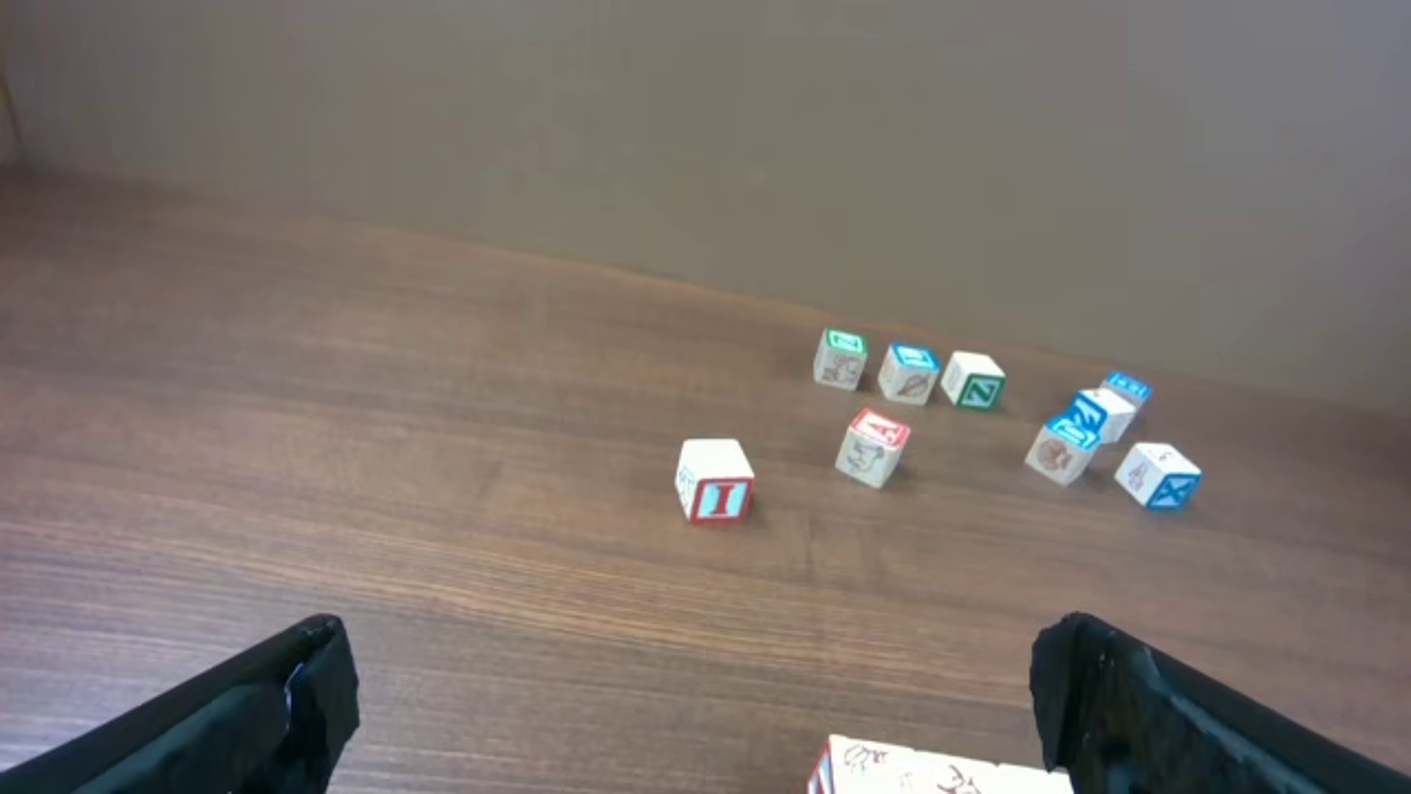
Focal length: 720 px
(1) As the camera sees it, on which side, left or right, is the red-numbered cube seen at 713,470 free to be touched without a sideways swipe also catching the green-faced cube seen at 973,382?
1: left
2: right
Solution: 1
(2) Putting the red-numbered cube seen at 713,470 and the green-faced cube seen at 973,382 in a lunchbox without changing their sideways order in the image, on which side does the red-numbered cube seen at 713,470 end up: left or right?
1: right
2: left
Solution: 2
